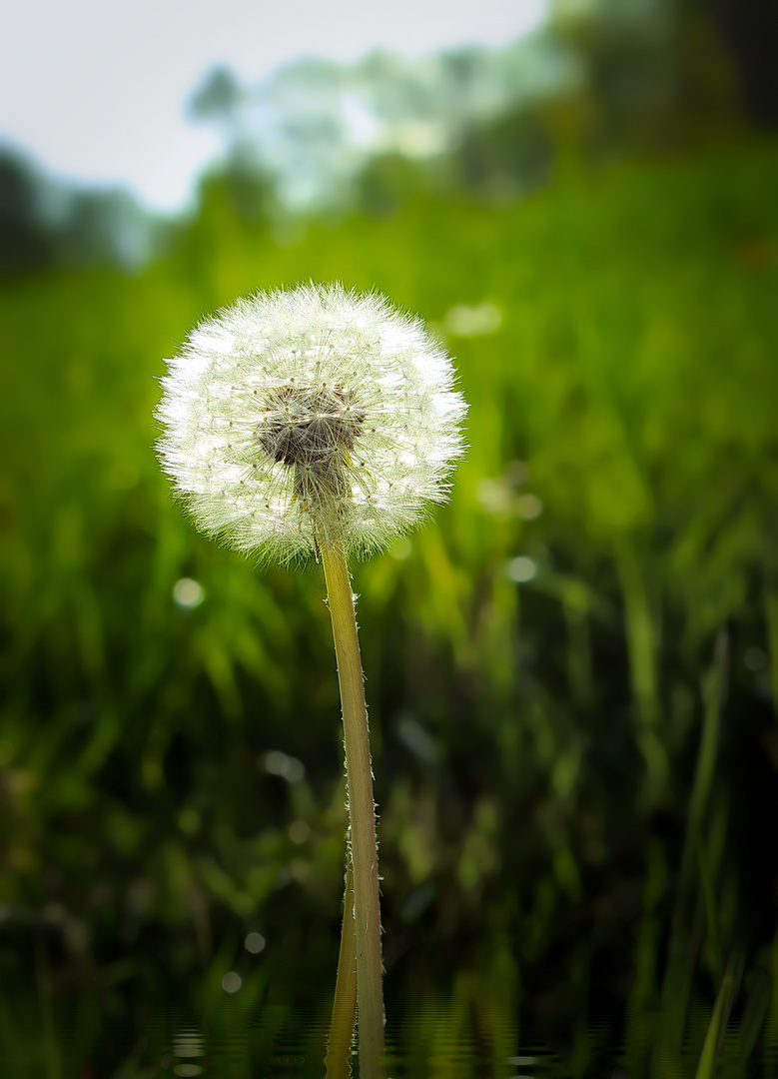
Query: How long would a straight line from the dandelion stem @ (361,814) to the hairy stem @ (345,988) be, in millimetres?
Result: 31 millimetres
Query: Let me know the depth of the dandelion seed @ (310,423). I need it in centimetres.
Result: 21.6 centimetres
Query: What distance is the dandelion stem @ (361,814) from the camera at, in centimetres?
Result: 19.8 centimetres
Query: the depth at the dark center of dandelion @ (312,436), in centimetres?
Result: 21.4 centimetres
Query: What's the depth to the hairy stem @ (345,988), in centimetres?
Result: 21.2 centimetres
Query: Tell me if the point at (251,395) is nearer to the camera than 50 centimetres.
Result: yes
